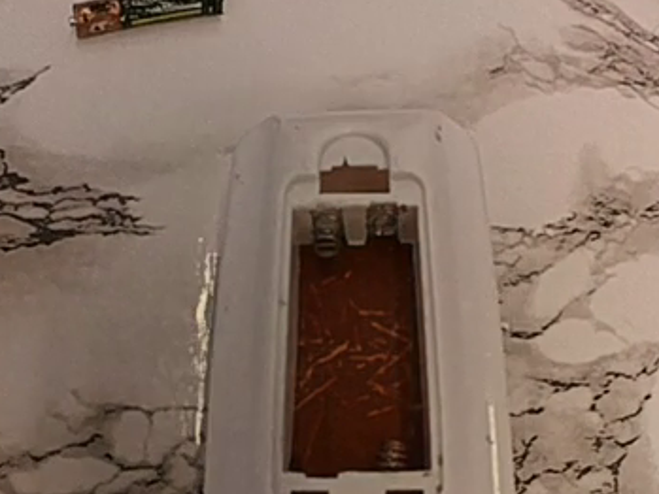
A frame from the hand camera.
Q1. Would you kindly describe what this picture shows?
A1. A white device with an open, empty battery compartment lies on a white marble-patterned surface with dark veins, with a battery near the top left.

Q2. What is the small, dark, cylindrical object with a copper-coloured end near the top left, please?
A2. A battery

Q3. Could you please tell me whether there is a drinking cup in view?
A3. No, there isn't.

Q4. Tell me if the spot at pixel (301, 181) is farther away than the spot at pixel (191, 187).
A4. No.

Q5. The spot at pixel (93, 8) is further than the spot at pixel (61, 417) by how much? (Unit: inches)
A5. 1.2 in.

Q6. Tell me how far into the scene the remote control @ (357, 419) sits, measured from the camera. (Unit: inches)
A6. 3.7 in.

